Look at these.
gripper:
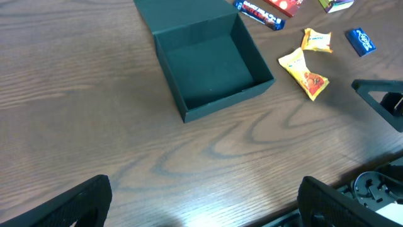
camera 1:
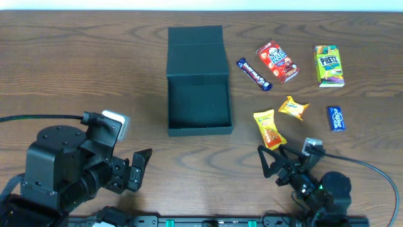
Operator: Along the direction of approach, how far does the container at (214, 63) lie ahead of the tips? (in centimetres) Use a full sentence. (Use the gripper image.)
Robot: The along-axis distance from the fingertips to the container at (214, 63) works out to 43.1 centimetres.
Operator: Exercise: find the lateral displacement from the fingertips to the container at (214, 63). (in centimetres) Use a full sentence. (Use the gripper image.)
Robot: The left-right offset of the container at (214, 63) with respect to the end effector is 2.7 centimetres right.
